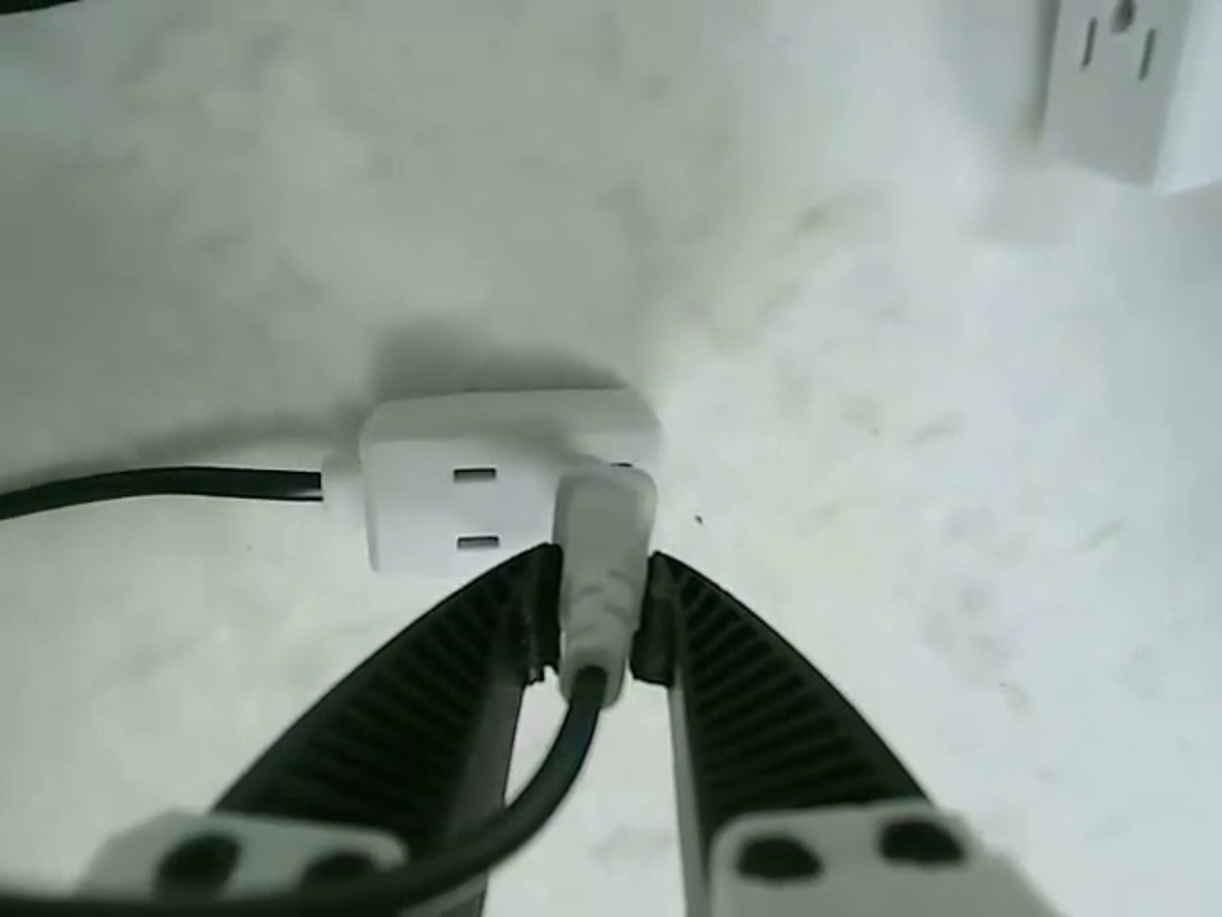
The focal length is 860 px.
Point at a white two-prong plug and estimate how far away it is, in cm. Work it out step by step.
Location: (606, 520)
Opposite edges: (582, 670), (611, 465)
Apparent size = √((611 − 582)² + (670 − 465)²) = 207 px
True size ≈ 2.9 cm
Depth = focal length × true size / apparent size = 860 × 2.9 / 207 = 12.0 cm
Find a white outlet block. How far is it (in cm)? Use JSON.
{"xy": [499, 501], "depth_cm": 14.3}
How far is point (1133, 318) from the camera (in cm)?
16.3
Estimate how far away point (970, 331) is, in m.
0.16
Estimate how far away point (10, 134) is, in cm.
13.3
